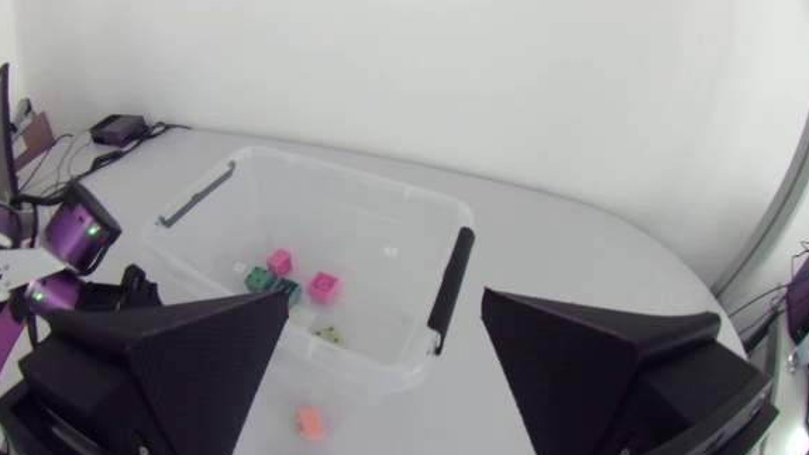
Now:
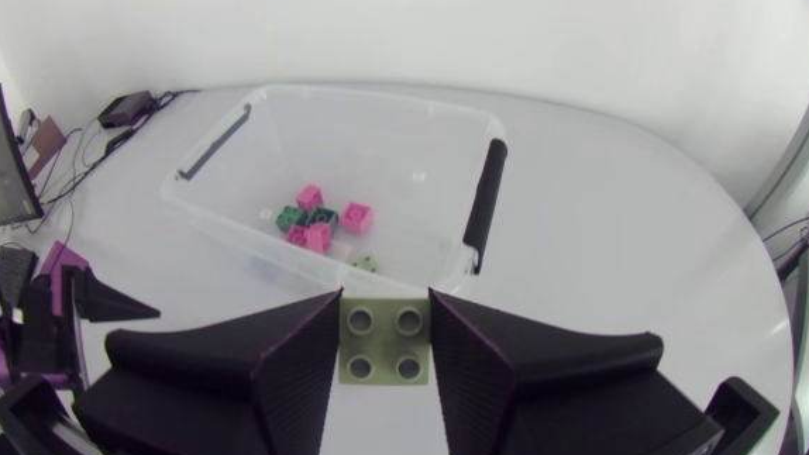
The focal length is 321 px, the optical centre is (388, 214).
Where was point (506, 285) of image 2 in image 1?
[465, 369]
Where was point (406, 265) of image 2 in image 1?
[367, 339]
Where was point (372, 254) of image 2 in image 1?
[336, 324]
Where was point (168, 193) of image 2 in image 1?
[147, 237]
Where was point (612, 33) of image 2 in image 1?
[594, 121]
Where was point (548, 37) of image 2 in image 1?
[532, 123]
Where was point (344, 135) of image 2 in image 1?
[321, 208]
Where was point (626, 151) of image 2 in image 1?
[597, 238]
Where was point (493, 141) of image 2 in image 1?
[463, 229]
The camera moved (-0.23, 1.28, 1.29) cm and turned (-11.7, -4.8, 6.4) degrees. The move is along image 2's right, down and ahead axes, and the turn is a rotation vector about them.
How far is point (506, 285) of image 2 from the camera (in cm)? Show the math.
Same point in image 1: (465, 369)
Lens distortion: too large to triangulate
Depth ~ 35.2 cm
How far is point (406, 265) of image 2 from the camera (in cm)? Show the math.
Same point in image 1: (367, 339)
Lens distortion: small
With the camera's turn undone = (367, 339) rotated by (11.7, 4.8, -6.4) degrees = (404, 268)
Parallax in y = 268 - 265 = 3 px, too small to triangulate
Depth ~ 38.0 cm
